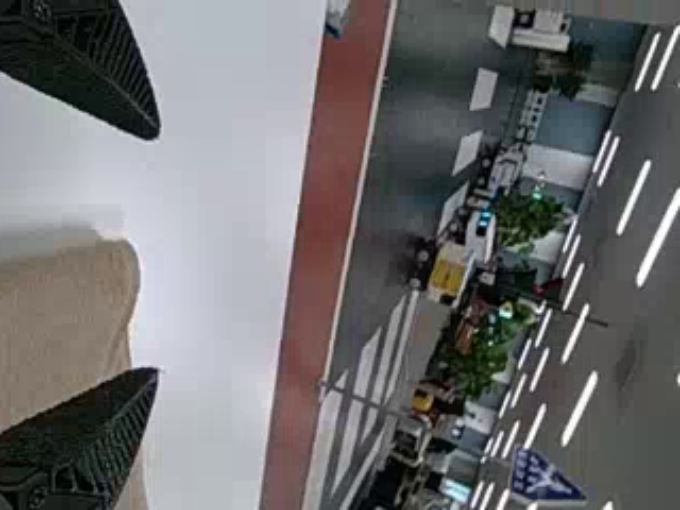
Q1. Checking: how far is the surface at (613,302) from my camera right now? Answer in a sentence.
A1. The distance between the camera and the surface at (613,302) comes out to 675 centimeters.

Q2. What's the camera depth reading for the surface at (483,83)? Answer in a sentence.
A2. The surface at (483,83) lies at roughly 654 centimeters from the camera.

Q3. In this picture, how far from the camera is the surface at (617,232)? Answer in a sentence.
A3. The photo places the surface at (617,232) at a depth of 794 centimeters.

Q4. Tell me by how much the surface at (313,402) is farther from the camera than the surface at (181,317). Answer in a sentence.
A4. The distance from the camera to the surface at (313,402) exceeds that to the surface at (181,317) by 352 centimeters.

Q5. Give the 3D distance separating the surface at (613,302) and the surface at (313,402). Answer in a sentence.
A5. The distance from the surface at (613,302) to the surface at (313,402) is 512 centimeters.

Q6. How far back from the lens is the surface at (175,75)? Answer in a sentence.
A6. Looking through the camera, the surface at (175,75) is about 35 centimeters away.

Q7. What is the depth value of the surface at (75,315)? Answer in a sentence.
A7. The depth of the surface at (75,315) is 32 centimeters.

